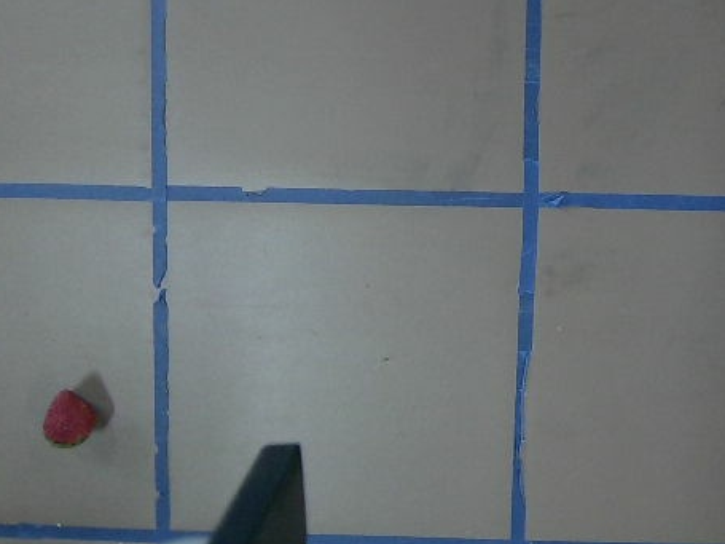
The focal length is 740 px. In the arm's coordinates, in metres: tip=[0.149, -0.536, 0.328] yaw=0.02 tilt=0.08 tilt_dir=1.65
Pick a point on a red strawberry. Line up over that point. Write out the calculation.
Red strawberry: at (70, 420)
Going straight down, the gripper lands at: (494, 269)
Gap right in the picture ≈ -0.273 m
Gap up in the picture ≈ -0.089 m
Picture right, in the arm's axes = (cos(yaw), sin(yaw)) = (cos(0.02), sin(0.02)) = (1.000, 0.020)
Picture up, in the arm's axes = (-sin(yaw), cos(yaw)) = (-0.020, 1.000)
Move = gap right · picture right + gap up · picture up = -0.273 · (1.000, 0.020) + (-0.089) · (-0.020, 1.000) = (-0.271, -0.094) m
Goal = tip + move = (0.149, -0.536) + (-0.271, -0.094) = (-0.122, -0.630) m
Distance to move = √((-0.271)² + (-0.094)²) = 0.287 m
Lined up before the move (within 0.02 m)? 0.287 ≥ 0.02, so no
